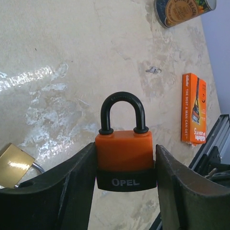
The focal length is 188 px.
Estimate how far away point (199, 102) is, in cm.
50.7
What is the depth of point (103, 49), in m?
0.30
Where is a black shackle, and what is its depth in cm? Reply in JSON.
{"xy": [123, 111], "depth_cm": 32.3}
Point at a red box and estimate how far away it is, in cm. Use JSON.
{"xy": [194, 108], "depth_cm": 48.2}
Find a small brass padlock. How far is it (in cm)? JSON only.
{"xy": [9, 164], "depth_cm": 18.5}
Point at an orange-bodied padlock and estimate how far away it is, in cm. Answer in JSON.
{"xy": [124, 150], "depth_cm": 13.1}
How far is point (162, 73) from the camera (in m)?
0.42
